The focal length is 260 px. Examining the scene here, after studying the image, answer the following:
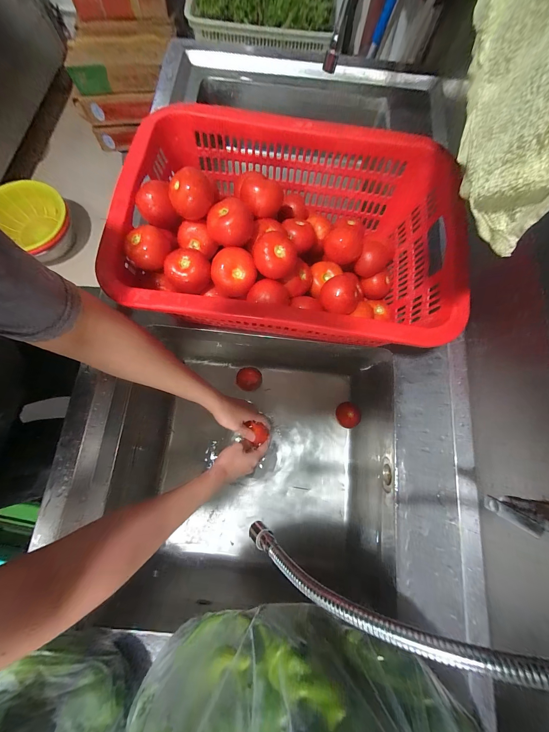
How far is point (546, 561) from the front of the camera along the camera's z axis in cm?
37.9

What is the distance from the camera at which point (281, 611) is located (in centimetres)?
34.0

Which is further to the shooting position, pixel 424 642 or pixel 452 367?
pixel 452 367

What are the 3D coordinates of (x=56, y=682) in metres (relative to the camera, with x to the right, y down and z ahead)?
(-0.269, 0.390, 0.318)

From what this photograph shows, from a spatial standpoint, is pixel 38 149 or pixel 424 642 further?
pixel 38 149

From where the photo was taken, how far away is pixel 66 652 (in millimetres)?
338

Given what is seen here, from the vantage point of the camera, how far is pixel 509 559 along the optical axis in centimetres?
40.7

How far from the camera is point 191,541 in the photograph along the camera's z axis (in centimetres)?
63.0

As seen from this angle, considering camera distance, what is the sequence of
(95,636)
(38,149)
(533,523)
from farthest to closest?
(38,149)
(95,636)
(533,523)

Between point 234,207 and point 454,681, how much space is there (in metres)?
0.792

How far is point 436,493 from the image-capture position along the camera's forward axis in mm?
457

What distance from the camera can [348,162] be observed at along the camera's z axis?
0.463 m

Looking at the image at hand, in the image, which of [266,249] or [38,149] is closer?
[266,249]

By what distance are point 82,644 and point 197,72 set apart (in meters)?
1.179

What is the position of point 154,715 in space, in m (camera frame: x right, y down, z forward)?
(-0.129, 0.376, 0.277)

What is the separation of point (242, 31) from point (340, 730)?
1551mm

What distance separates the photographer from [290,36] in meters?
0.833

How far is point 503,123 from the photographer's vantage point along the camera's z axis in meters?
0.193

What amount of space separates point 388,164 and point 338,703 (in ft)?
2.414

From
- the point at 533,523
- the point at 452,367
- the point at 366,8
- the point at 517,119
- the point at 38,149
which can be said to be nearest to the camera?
the point at 517,119

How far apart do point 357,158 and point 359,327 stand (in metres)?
0.334

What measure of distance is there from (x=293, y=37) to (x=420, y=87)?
0.479 m

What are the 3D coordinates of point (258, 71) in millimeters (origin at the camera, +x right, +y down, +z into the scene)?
(-42, -765, 670)
